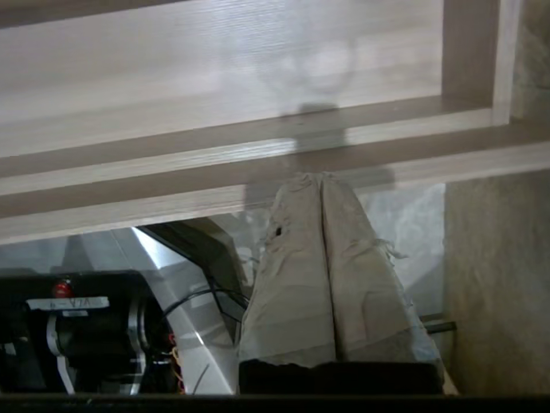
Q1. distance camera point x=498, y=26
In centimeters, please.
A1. Roughly 33.2 centimeters from the viewpoint.

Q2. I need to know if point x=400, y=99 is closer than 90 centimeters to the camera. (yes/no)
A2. Yes.

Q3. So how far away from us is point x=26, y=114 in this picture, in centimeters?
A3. It's 47.2 centimeters away.

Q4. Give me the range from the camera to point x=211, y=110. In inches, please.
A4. Looks like 18.7 inches.

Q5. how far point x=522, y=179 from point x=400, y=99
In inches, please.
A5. Best guess: 9.0 inches.

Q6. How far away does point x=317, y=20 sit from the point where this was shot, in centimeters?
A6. I'd estimate 43.5 centimeters.

